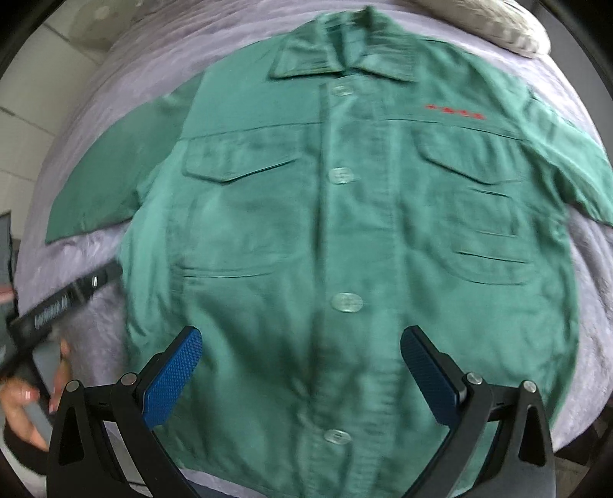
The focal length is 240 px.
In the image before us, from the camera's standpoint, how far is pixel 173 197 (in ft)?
0.730

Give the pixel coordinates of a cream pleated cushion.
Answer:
(513, 34)

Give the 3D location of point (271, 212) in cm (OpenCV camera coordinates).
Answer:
(-2.7, -4.2, 20.2)

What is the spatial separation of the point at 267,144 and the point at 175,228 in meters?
0.127

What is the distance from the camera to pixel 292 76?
0.213 m

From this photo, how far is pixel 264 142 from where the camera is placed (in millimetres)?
209

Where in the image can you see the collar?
(337, 50)

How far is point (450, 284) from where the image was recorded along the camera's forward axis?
6.49 inches

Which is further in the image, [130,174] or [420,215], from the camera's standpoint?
[130,174]

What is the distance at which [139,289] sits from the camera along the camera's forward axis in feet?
0.689

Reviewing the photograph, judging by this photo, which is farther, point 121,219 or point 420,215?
point 121,219

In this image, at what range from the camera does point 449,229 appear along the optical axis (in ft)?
0.568

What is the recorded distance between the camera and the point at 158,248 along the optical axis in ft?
0.716

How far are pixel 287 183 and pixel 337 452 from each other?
0.238 m

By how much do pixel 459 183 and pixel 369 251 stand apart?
11.3 centimetres

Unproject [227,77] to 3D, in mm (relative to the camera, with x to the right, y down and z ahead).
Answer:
(-97, -239, 226)

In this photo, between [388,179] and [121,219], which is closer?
[388,179]

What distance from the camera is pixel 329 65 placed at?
20.0 cm

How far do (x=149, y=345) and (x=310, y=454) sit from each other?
19.8cm
